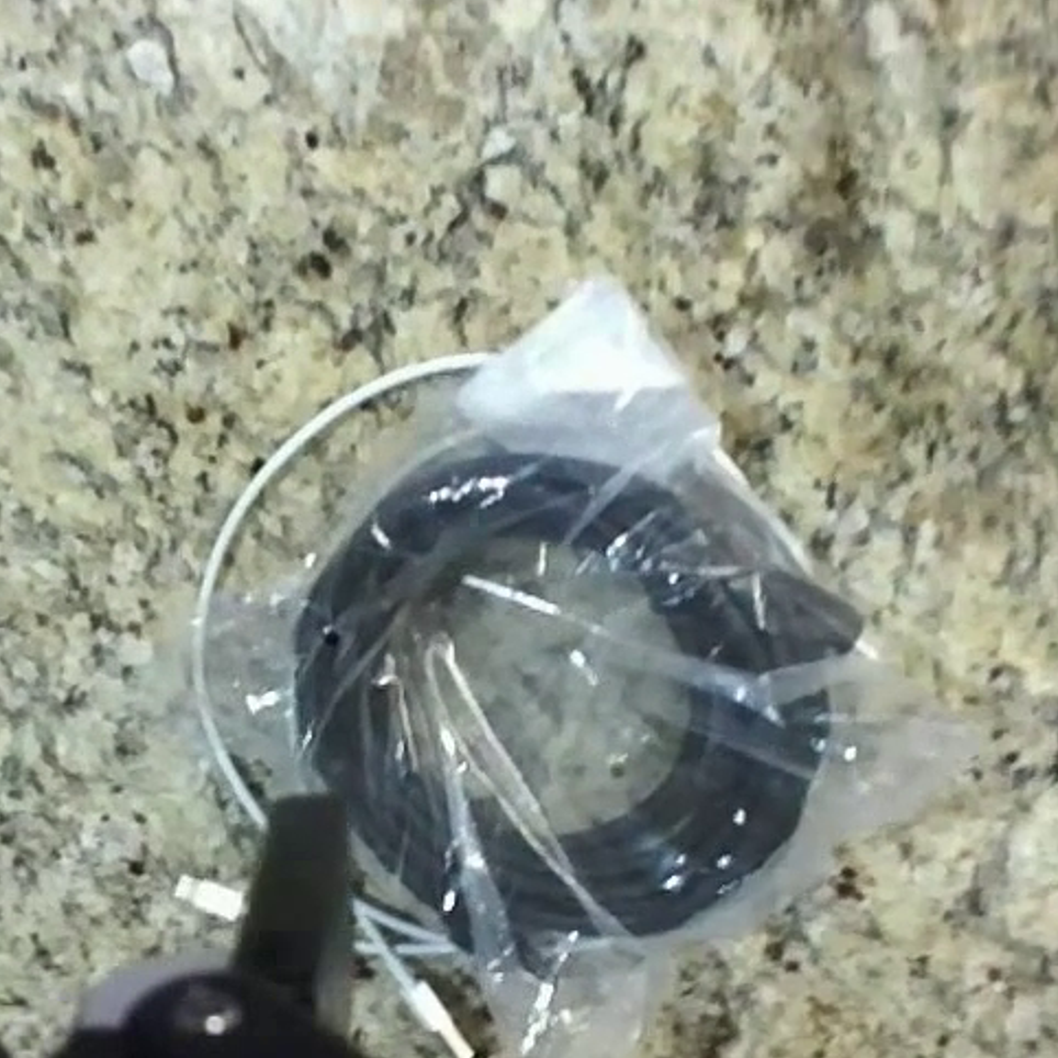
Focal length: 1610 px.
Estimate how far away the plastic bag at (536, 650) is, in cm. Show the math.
True size ≈ 15.3 cm
Edge pixels: (383, 468), (761, 916)
Apparent size = √((761 - 383)² + (916 - 468)²) = 586 px
Distance = focal length · true size / apparent size = 1610 · 15.3 / 586 = 42.0 cm
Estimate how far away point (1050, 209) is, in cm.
35.5
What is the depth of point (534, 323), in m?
0.383
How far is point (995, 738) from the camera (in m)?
0.402
